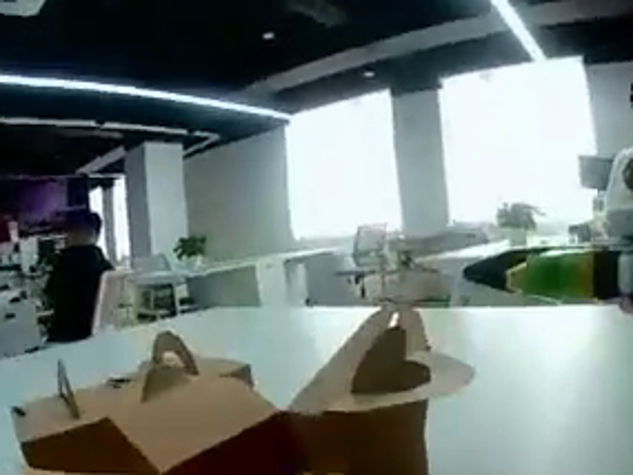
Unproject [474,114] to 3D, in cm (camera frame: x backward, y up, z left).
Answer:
(-447.5, 127.9, -155.9)

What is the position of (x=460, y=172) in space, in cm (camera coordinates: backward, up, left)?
(-458.4, 67.9, -144.8)

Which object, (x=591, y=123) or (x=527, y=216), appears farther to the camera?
(x=591, y=123)

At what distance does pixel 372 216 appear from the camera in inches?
200.38

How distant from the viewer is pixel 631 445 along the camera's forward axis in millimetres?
276

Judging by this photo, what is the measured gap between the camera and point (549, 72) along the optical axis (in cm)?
404.2

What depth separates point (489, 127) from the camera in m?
4.396

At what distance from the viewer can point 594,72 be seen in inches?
149.33

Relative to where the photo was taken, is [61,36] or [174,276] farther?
[174,276]

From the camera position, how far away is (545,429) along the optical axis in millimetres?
341

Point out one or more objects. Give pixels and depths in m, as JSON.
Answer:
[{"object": "open box", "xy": [367, 467], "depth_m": 0.179}, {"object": "white table", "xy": [607, 400], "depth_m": 0.365}]

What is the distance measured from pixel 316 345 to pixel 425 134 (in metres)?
4.330

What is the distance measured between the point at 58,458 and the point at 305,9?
12.061ft

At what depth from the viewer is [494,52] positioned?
13.522ft

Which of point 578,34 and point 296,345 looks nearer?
point 296,345

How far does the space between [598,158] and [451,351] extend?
13.320 ft

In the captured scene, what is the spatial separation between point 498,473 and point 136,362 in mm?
658

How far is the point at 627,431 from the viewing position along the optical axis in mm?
299
